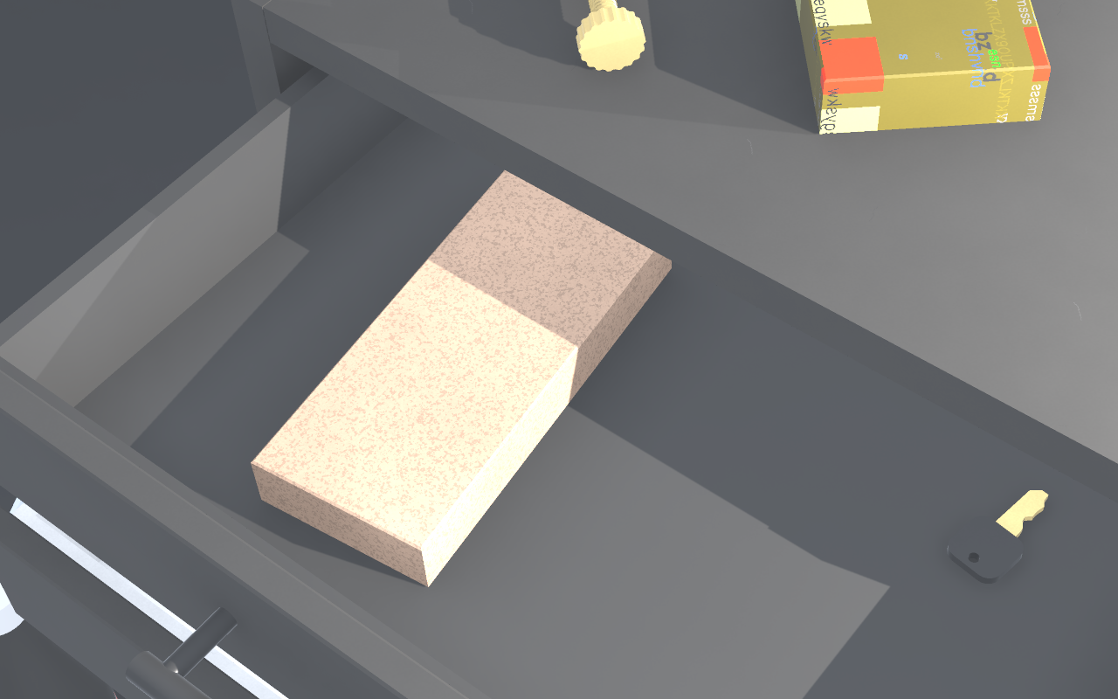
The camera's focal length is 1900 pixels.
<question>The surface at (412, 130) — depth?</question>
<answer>approximately 31.1 inches</answer>
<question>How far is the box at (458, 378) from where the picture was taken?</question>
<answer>approximately 26.5 inches</answer>
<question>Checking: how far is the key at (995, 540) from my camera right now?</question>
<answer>approximately 25.4 inches</answer>
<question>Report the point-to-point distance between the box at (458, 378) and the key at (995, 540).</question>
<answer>approximately 7.6 inches</answer>
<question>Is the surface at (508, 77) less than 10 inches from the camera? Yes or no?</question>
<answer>no</answer>
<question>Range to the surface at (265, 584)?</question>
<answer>approximately 22.7 inches</answer>
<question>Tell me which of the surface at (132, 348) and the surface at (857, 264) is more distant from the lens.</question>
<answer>the surface at (132, 348)</answer>
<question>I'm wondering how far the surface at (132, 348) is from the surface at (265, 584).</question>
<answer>approximately 6.8 inches</answer>
